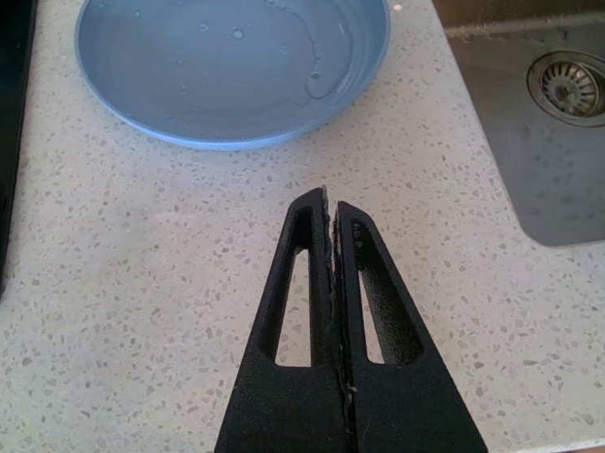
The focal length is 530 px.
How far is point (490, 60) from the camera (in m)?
0.654
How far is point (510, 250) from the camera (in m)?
0.295
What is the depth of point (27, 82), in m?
0.367
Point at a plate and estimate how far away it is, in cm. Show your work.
Pixel: (231, 40)
Endpoints: (76, 43), (387, 43)
Size in pixels = 387 − 76 = 311 px
Real size ≈ 20.2 cm
Distance = focal length × real size ÷ size in pixels = 530 × 20.2 ÷ 311 = 34.4 cm
